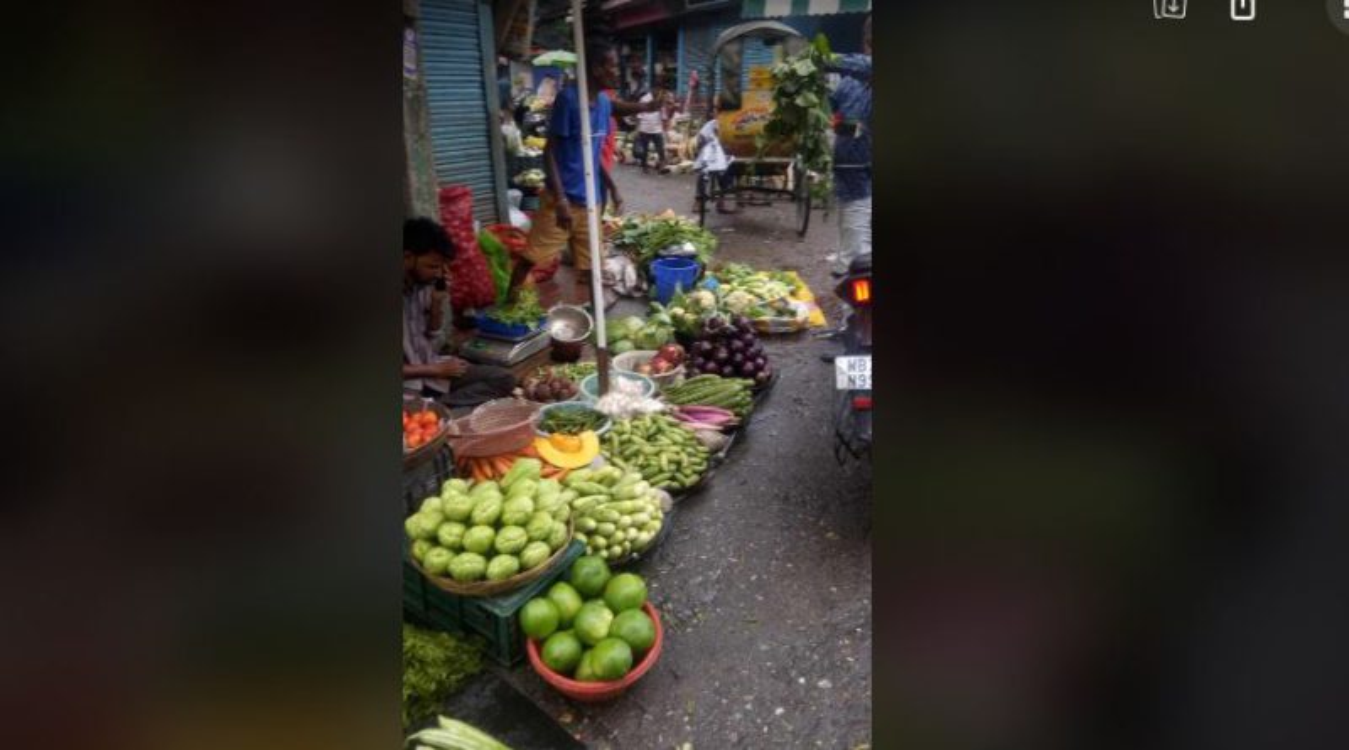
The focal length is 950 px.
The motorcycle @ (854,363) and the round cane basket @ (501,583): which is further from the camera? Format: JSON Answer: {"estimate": "motorcycle"}
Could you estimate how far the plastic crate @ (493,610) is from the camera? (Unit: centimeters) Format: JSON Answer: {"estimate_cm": 290.9}
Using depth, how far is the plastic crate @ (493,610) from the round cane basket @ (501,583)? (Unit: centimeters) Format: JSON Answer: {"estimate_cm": 9.7}
